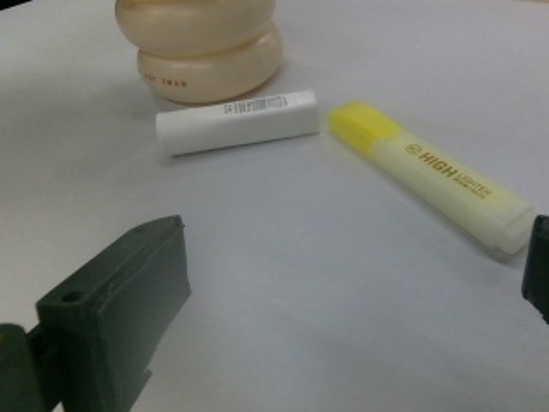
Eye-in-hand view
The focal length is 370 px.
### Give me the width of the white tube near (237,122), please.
23mm.

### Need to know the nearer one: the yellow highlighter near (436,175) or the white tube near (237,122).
The yellow highlighter.

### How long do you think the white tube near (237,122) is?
87mm.

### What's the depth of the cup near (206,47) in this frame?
220mm.

